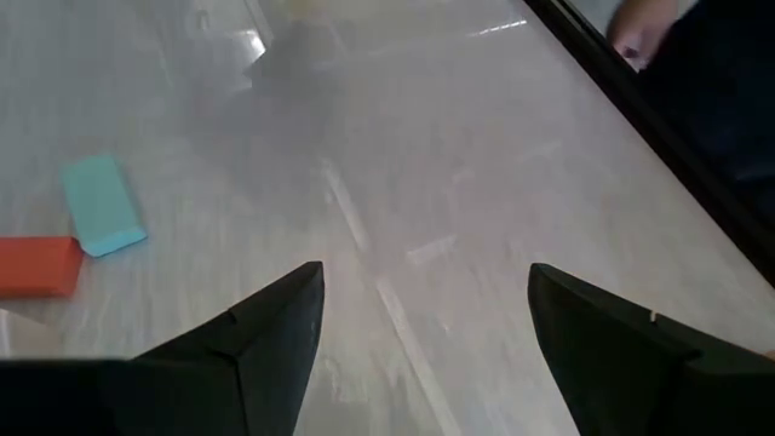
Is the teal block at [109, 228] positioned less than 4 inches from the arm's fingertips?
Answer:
No
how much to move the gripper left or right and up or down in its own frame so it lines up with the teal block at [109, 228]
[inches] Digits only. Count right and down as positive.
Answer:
(-6.6, 1.1)
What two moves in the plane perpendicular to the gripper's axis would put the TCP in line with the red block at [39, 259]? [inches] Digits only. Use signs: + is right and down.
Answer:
(-7.7, 1.6)
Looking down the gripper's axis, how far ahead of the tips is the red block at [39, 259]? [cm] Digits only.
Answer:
9.1
